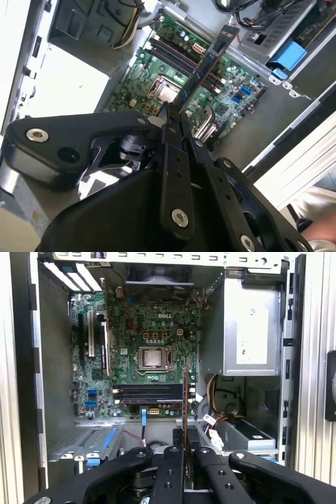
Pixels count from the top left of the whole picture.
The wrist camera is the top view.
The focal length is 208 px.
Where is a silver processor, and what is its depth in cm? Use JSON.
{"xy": [167, 89], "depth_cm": 41.2}
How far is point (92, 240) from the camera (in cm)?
5.3
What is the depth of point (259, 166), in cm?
30.5
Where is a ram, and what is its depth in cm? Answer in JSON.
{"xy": [207, 63], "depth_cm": 15.5}
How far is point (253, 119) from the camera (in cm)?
39.4
